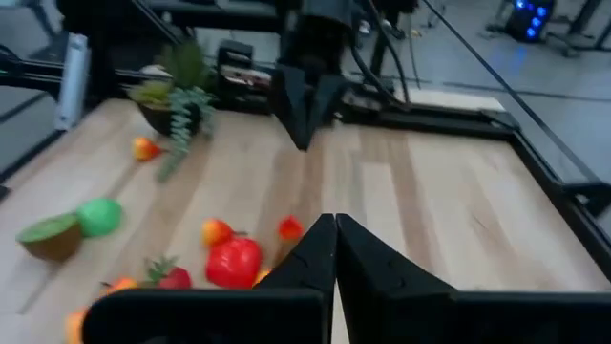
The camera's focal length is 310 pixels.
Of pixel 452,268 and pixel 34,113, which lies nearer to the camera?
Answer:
Pixel 452,268
